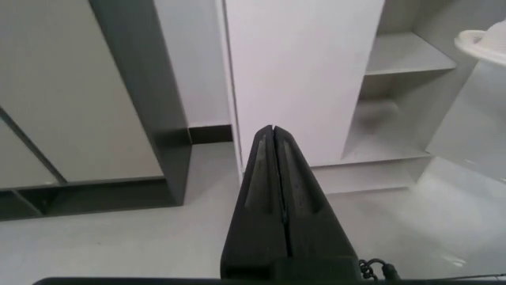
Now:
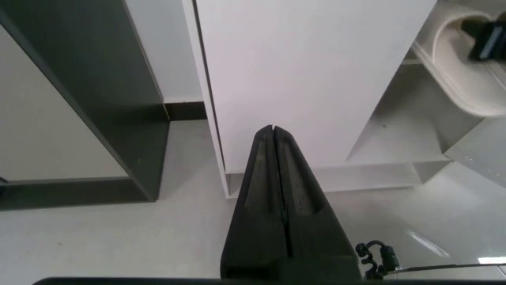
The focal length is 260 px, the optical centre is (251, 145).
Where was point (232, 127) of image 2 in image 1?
[247, 125]
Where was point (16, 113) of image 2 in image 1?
[94, 115]
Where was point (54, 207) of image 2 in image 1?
[94, 213]
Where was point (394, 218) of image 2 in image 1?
[394, 214]
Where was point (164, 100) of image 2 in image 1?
[189, 125]
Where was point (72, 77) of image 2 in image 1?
[135, 88]
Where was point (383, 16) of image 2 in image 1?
[345, 32]
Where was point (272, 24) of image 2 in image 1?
[274, 41]
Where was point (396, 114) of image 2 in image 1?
[382, 124]
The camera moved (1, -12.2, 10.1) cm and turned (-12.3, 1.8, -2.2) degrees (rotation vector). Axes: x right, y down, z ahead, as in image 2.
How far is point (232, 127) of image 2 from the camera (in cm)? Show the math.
In image 1: (247, 125)
Lens distortion: small
Without the rotation = (247, 125) rotated by (12.3, -1.8, 2.2) degrees = (240, 67)
Disparity in y = 67 - 127 = -60 px
Pixels from centre = 67 - 145 = -78 px
Depth = (focal length · move down - pixels from centre · move ahead) / disparity = (260 · (-12.2) - (-78) · 10.1) / (-60) = (-3172 - (-787.8)) / (-60) = -2384.2 / (-60) = 39.7 cm
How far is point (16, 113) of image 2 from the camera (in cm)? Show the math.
In image 1: (94, 115)
Lens distortion: small
Without the rotation = (94, 115) rotated by (12.3, -1.8, 2.2) degrees = (76, 48)
Disparity in y = 48 - 113 = -65 px
Pixels from centre = 48 - 145 = -97 px
Depth = (focal length · move down - pixels from centre · move ahead) / disparity = (260 · (-12.2) - (-97) · 10.1) / (-65) = (-3172 - (-979.7)) / (-65) = -2192.3 / (-65) = 33.7 cm
